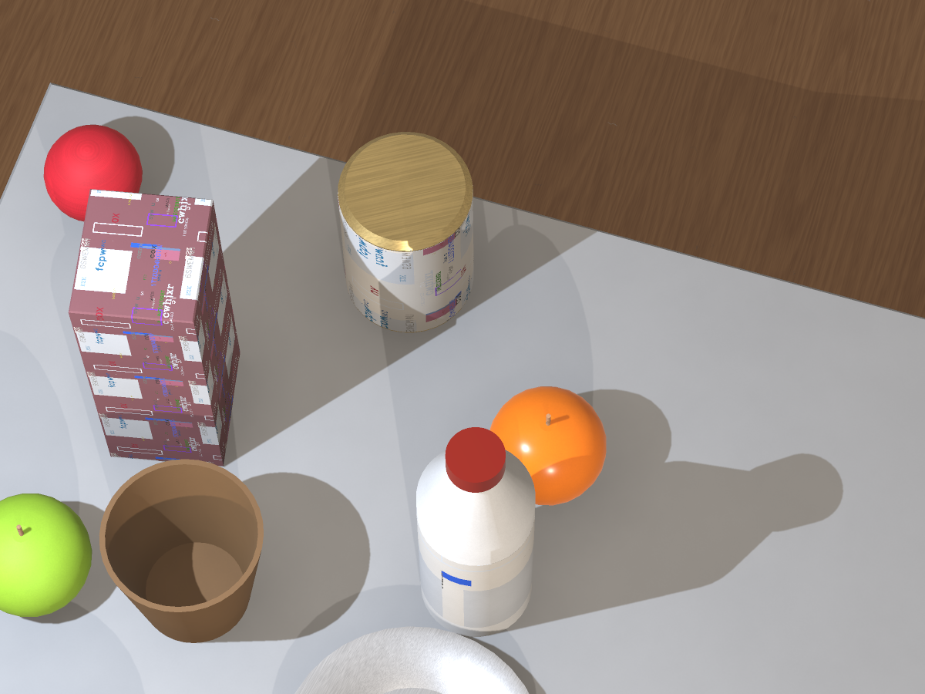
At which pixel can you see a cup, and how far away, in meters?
[184,547], 1.606 meters

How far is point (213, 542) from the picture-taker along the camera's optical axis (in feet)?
5.26

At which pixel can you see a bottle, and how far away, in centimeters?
[475,534], 146.5 centimeters

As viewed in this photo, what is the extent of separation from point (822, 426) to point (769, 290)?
0.09 m

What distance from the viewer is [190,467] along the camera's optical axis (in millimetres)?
1543

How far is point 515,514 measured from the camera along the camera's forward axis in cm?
146.9

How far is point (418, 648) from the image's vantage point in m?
1.57

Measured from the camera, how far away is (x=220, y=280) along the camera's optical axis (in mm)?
1551

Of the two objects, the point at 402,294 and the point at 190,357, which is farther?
the point at 402,294

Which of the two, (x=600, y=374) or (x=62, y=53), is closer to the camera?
(x=600, y=374)

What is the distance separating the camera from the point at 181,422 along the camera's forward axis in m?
1.58

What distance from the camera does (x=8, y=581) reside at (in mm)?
1546

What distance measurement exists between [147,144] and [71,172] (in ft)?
0.26

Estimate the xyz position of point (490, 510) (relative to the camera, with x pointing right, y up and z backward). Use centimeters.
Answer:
(1.4, -8.2, -145.7)

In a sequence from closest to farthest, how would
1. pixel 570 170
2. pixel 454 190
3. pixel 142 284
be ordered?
pixel 142 284 → pixel 454 190 → pixel 570 170

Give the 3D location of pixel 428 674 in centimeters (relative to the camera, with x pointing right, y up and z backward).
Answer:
(-1.9, -17.7, -156.9)

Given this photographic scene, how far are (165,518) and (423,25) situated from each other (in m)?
1.01

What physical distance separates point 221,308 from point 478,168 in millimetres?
907

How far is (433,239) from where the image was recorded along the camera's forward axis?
1.57 meters
